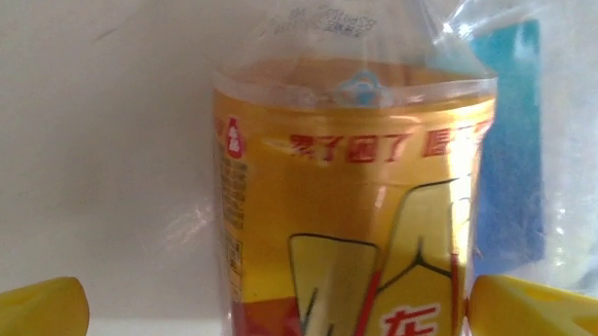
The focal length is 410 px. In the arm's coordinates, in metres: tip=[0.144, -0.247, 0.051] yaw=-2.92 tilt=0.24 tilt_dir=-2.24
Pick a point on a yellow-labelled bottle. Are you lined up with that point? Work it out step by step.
Yellow-labelled bottle: at (351, 242)
Where the gripper would land: (276, 297)
Gap right in the picture: about 0.009 m
Gap up in the picture: about 0.026 m
Picture right, in the arm's axes = (cos(yaw), sin(yaw)) = (cos(-2.92), sin(-2.92)) = (-0.976, -0.220)
Picture up, in the arm's axes = (-sin(yaw), cos(yaw)) = (0.220, -0.976)
Move = gap right * picture right + gap up * picture up = 0.009 * (-0.976, -0.220) + 0.026 * (0.220, -0.976) = (-0.003, -0.027) m
Goal = tip + move = (0.144, -0.247) + (-0.003, -0.027) = (0.141, -0.274) m
Distance to move = sqrt((-0.003)^2 + (-0.027)^2) = 0.027 m
Lined up (within 0.02 m)? 0.027 >= 0.02, so no
